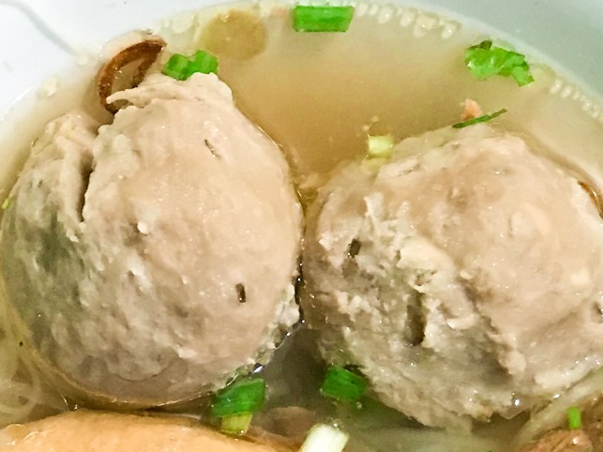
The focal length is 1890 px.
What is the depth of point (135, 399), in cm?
27.2
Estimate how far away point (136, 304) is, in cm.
25.9
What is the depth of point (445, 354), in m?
0.266
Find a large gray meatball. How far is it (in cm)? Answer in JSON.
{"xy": [152, 245], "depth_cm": 25.8}
